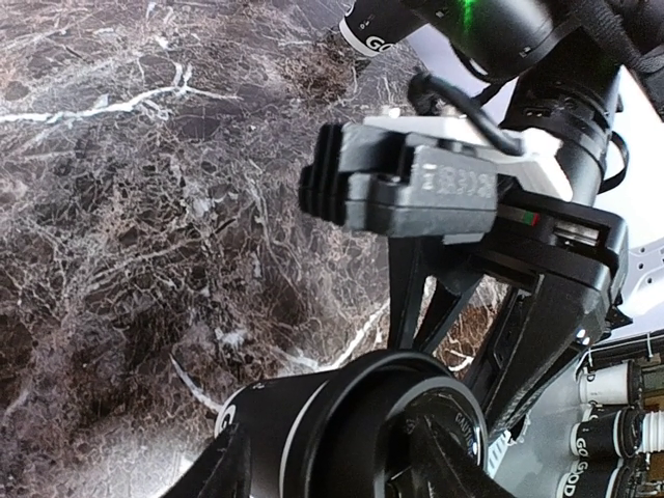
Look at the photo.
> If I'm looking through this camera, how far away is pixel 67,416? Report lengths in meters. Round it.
0.13 meters
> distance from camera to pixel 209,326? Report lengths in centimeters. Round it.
19 centimeters
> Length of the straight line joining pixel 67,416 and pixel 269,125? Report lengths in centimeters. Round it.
23 centimeters
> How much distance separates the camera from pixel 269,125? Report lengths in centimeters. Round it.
26 centimeters
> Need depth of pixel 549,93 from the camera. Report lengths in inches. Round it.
5 inches
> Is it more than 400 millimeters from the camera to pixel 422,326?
no
